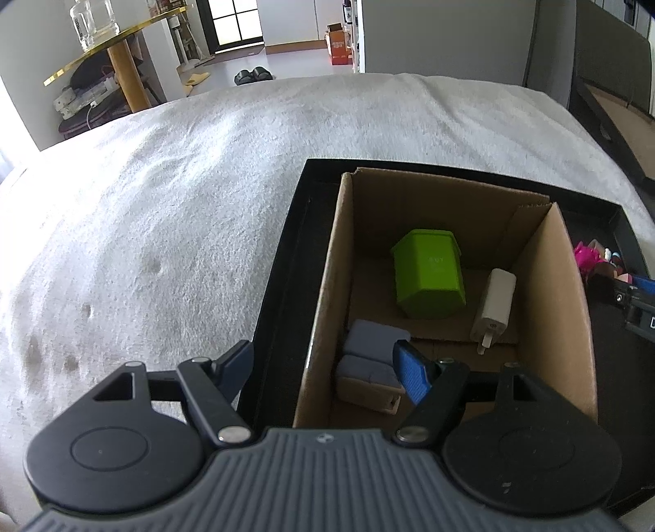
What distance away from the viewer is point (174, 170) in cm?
39.0

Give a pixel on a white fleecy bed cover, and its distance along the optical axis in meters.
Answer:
(163, 225), 0.311 meters

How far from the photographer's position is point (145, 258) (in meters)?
0.285

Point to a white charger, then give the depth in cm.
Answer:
(493, 308), 17.7 cm

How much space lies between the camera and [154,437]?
0.053 metres

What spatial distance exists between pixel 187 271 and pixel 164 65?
65.25 inches

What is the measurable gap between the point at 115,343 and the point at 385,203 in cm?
26.6

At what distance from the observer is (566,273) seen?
0.457ft

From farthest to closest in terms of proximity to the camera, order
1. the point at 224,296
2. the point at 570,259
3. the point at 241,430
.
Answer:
the point at 224,296, the point at 570,259, the point at 241,430

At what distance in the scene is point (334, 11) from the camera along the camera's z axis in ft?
5.642

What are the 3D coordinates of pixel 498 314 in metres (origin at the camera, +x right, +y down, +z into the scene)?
(0.114, 0.028, 0.174)

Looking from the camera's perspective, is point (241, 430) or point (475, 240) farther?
point (475, 240)

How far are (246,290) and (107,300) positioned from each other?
0.537ft

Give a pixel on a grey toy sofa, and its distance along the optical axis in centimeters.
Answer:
(370, 368), 16.0 centimeters

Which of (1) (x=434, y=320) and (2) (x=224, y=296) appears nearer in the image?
(1) (x=434, y=320)

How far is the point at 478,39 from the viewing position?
99.4 centimetres

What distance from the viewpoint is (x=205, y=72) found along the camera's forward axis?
6.629ft

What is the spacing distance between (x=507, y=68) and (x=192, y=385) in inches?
69.87

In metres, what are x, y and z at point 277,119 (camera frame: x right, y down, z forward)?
(-0.073, -0.246, 0.443)

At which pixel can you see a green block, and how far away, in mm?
(428, 278), 184 mm

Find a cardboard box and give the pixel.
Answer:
[323,286]

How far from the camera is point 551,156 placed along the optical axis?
34.0 centimetres
